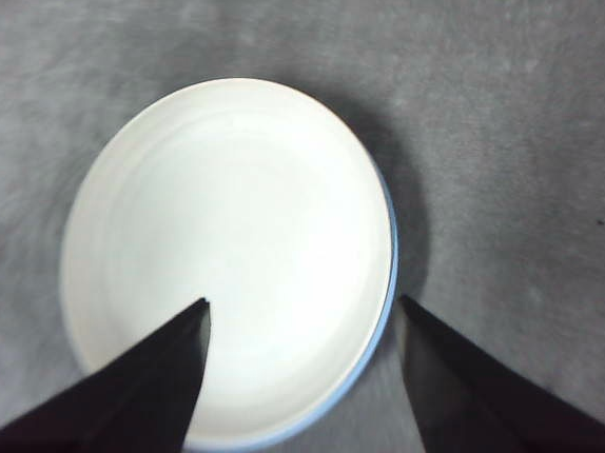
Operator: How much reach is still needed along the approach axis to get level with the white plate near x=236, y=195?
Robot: around 17cm
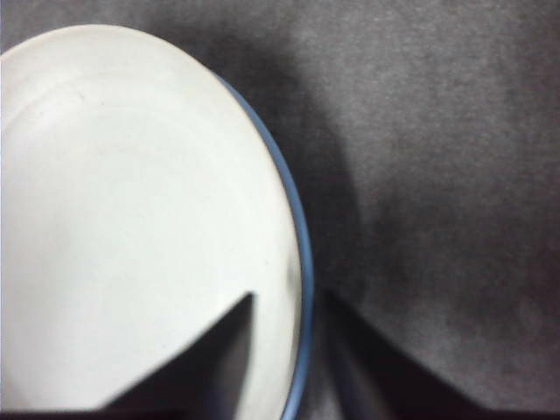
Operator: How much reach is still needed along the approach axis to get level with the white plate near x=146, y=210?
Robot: around 5cm
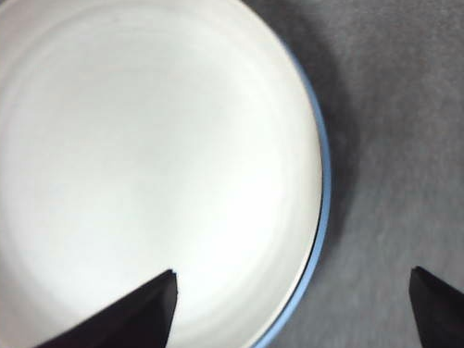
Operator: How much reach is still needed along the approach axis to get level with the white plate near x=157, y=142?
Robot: around 12cm
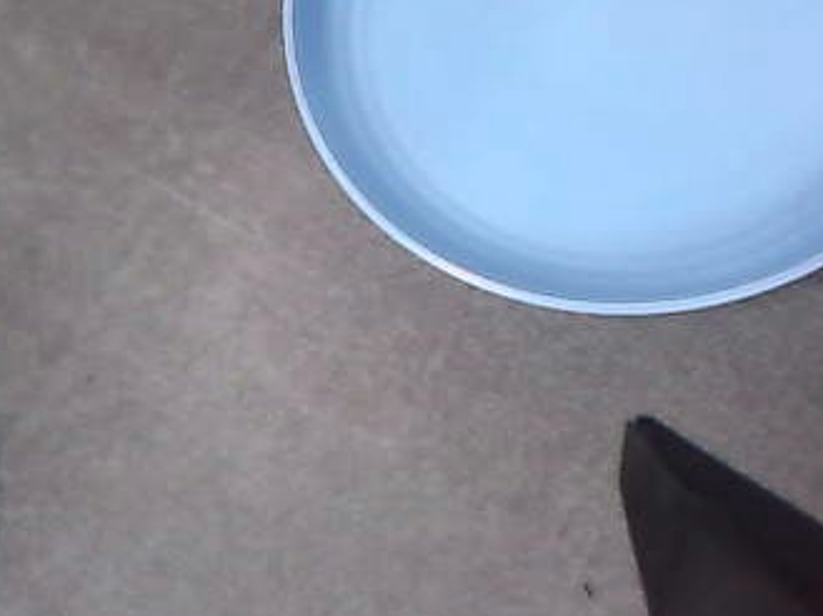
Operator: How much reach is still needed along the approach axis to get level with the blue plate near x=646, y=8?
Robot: around 23cm
